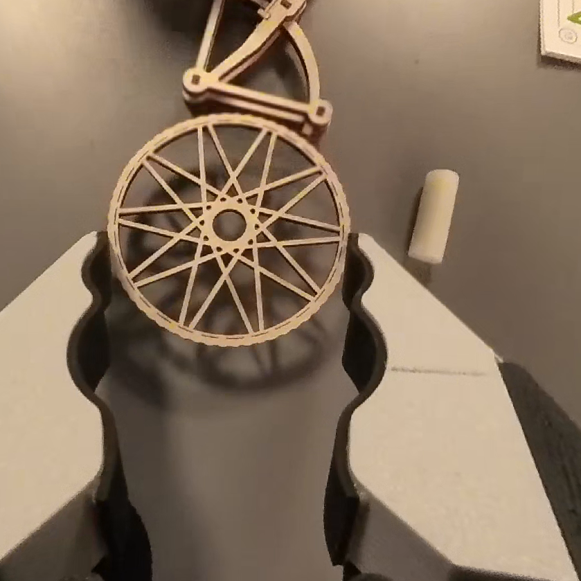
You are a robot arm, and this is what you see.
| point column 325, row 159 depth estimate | 17.3 centimetres |
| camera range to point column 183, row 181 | 16.1 centimetres |
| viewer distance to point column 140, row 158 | 15.0 centimetres |
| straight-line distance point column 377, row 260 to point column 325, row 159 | 6.2 centimetres |
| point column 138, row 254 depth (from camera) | 15.6 centimetres |
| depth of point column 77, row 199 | 15.7 centimetres |
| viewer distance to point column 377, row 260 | 12.2 centimetres |
